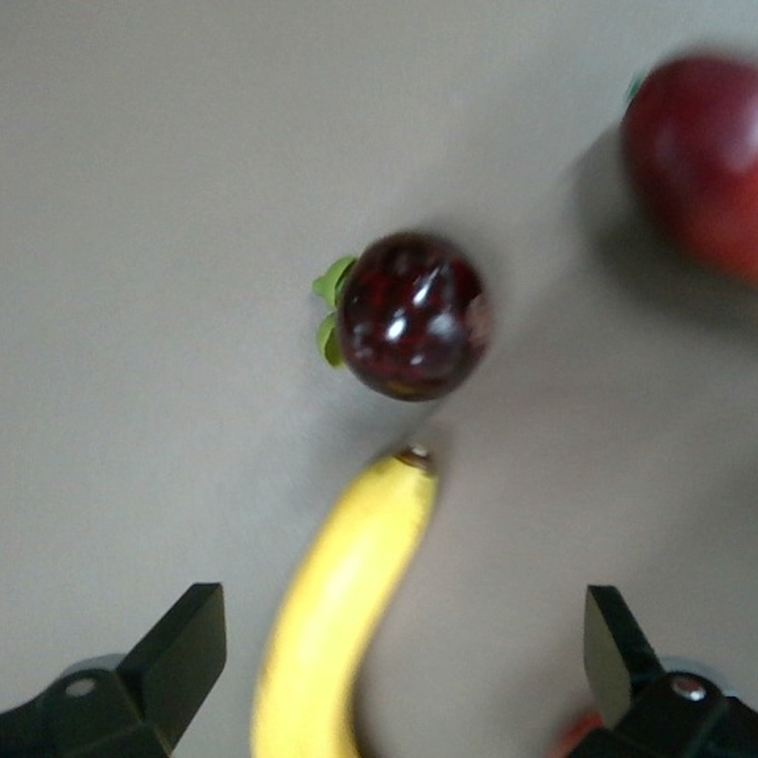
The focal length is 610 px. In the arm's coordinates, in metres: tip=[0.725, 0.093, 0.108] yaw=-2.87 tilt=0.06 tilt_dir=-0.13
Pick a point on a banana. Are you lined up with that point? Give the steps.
Banana: pixel (337, 616)
Spot straight below the gripper: (433, 513)
Offset right in the image ≈ -0.034 m
Offset up in the image ≈ -0.030 m
Image right, in the arm's axes = (cos(yaw), sin(yaw)) = (cos(-2.87), sin(-2.87)) = (-0.963, -0.268)
Image up, in the arm's axes = (-sin(yaw), cos(yaw)) = (0.268, -0.963)
Move = offset right · image right + offset up · image up = -0.034 · (-0.963, -0.268) + (-0.030) · (0.268, -0.963) = (0.025, 0.038) m
New position = tip + move = (0.725, 0.093) + (0.025, 0.038) = (0.750, 0.131) m
Length of the move = √(0.025² + 0.038²) = 0.045 m
Lined up (within 0.02 m)? 0.045 ≥ 0.02, so no
